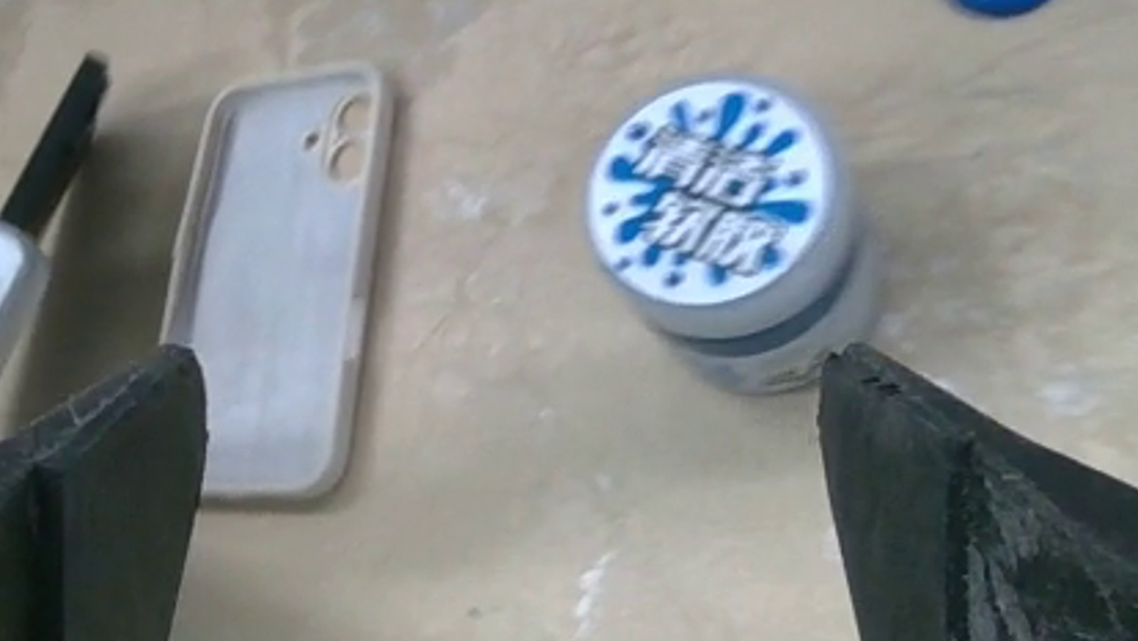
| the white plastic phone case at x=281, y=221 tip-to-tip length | 154 millimetres |
